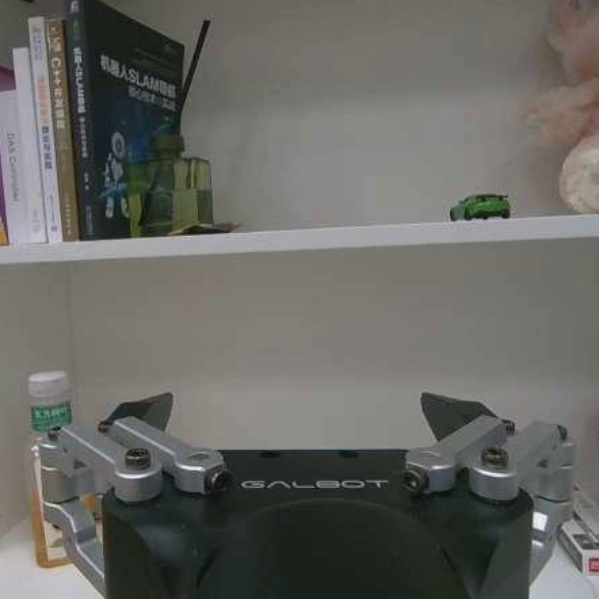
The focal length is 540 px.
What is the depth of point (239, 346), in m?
0.75
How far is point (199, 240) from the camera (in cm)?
49.6
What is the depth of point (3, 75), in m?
0.60
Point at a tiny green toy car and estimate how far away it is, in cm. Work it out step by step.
Pixel: (480, 206)
Edges: (452, 208), (509, 204)
Apparent size = √((509 − 452)² + (208 − 204)²) = 57 px
Actual size ≈ 5.6 cm
Distance from the camera = focal length × actual size / apparent size = 540 × 5.6 / 57 = 53.1 cm
